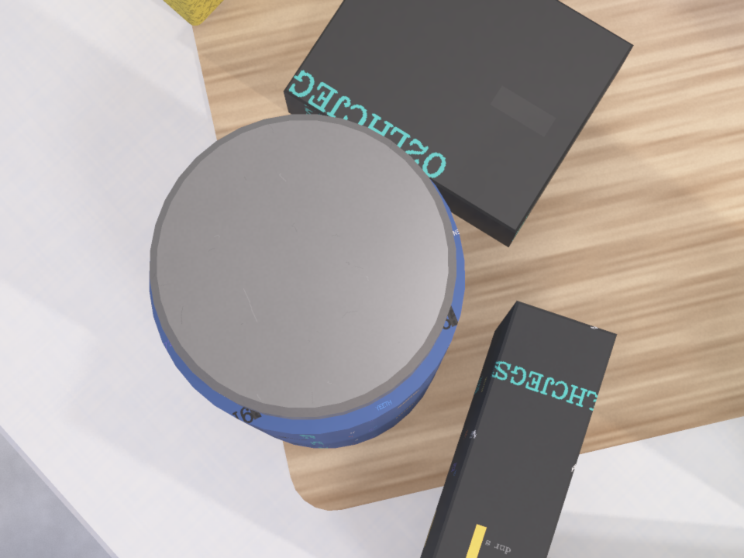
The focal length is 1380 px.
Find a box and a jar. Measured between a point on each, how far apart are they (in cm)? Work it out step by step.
Box: at (466, 92), depth ≈ 43.9 cm
Jar: at (307, 279), depth ≈ 31.5 cm
Gap in the image plane ≈ 7.4 cm
Depth gap = 43.9 - 31.5 = 12.4 cm
Distance = √(gap in the image plane² + depth gap²) = √(7.4² + 12.4²) = 14.4 cm
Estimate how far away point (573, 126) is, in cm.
43.7
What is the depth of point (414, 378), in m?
0.329
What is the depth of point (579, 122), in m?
0.437
